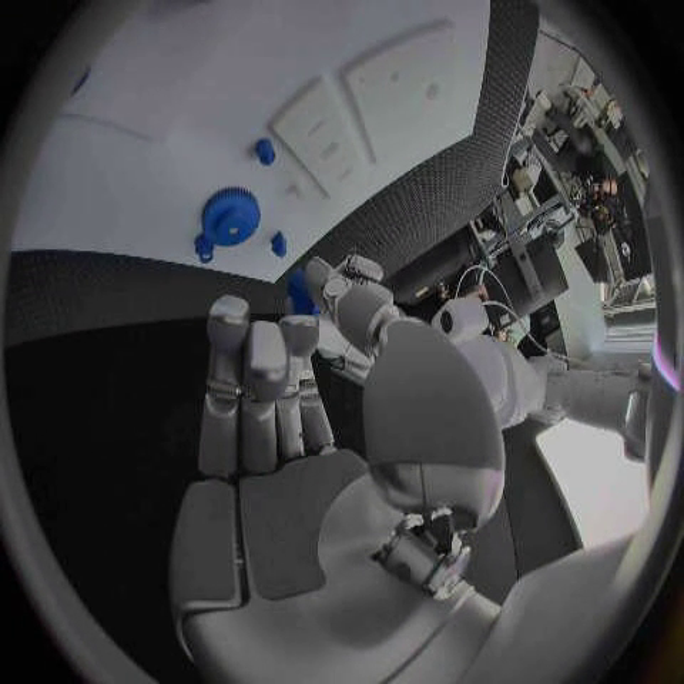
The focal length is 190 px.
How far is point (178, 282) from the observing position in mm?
201

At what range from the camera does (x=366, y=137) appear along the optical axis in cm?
15.2

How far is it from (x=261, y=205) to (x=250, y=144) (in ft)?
0.213

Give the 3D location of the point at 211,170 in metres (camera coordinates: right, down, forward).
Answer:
(-0.104, -0.114, 0.116)

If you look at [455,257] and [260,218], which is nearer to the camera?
[260,218]

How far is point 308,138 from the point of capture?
130mm

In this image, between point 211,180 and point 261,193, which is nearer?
point 211,180

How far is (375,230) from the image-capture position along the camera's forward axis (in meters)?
0.340

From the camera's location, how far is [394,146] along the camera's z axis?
0.173 metres

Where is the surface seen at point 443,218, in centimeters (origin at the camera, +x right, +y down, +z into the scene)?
(27.2, -24.9, 40.7)

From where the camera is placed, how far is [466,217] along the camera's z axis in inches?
17.65

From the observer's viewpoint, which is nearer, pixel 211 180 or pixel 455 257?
pixel 211 180

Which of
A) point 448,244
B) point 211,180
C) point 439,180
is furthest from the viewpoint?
point 448,244

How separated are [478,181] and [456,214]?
0.114 meters

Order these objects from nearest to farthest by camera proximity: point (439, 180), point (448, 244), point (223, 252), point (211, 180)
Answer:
point (211, 180)
point (223, 252)
point (439, 180)
point (448, 244)

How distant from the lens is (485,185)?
1.025ft

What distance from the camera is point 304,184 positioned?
0.182 metres

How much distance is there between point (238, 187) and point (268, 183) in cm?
3.0

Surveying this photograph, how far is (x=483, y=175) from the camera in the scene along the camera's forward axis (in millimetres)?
278

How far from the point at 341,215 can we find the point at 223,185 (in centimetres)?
17.2

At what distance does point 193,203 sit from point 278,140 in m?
0.089

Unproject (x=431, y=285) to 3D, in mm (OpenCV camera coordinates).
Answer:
(725, -342, 1356)

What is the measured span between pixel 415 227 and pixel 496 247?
93.9cm
